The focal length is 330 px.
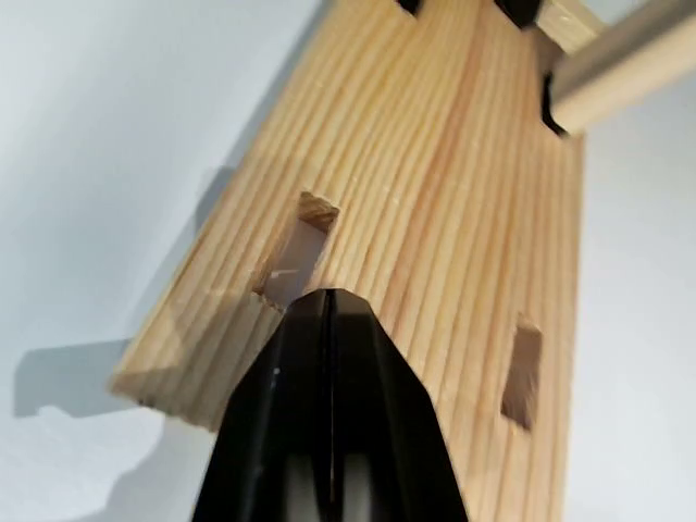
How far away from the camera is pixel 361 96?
134 millimetres

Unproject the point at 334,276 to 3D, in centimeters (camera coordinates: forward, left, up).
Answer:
(11.1, 0.1, 0.1)

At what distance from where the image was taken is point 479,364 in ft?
0.40

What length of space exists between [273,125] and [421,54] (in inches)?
3.30

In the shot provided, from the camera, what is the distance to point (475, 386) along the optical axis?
0.12 metres

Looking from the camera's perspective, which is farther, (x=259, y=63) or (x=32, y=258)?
(x=259, y=63)

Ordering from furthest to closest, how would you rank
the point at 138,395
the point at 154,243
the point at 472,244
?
the point at 472,244
the point at 154,243
the point at 138,395

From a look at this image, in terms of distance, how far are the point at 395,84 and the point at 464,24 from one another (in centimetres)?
6.6

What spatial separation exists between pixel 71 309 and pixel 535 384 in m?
0.16

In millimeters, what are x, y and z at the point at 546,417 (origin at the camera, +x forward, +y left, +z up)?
(129, -81, -53)

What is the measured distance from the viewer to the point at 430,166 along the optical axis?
139 mm

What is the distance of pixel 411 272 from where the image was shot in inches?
4.86

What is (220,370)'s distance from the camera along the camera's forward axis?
0.09 meters

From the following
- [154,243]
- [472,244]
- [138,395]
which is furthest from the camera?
[472,244]

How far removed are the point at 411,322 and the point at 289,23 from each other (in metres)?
0.14

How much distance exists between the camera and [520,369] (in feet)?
0.43

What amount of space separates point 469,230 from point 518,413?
2.91 inches

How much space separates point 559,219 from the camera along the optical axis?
0.16 metres

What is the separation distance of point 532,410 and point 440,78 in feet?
0.48

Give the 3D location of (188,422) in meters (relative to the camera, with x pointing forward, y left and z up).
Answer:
(0.084, 0.038, -0.036)

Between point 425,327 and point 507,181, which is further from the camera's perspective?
point 507,181

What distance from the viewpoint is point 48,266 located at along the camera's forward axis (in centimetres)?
9.3

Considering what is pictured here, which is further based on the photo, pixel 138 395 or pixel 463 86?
pixel 463 86
